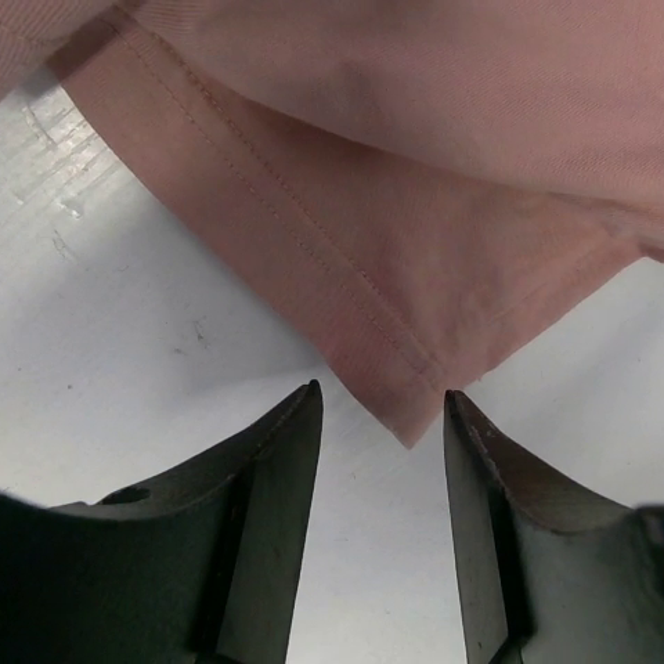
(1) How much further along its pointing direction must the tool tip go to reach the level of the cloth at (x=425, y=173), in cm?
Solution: 4.4
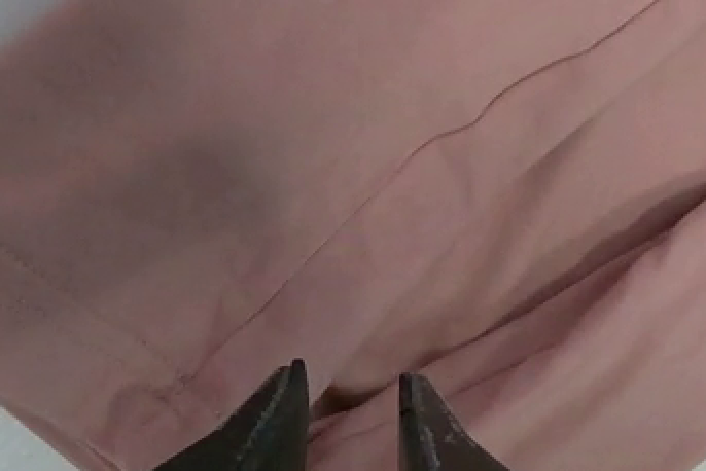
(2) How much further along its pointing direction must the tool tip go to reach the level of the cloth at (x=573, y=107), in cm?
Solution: 9.7
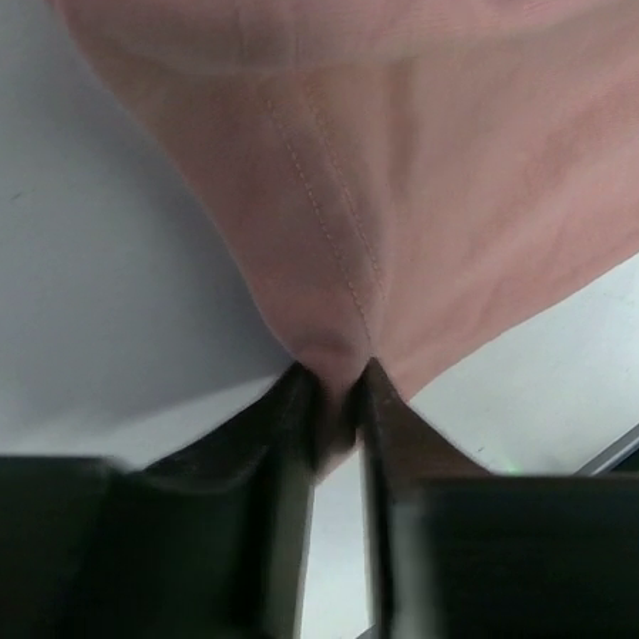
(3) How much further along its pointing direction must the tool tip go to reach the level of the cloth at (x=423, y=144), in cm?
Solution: 2.5
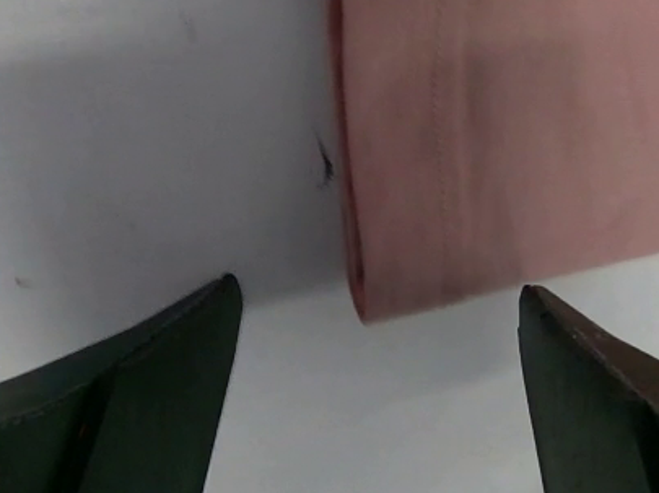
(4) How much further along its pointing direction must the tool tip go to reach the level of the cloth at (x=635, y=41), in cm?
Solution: 4.8
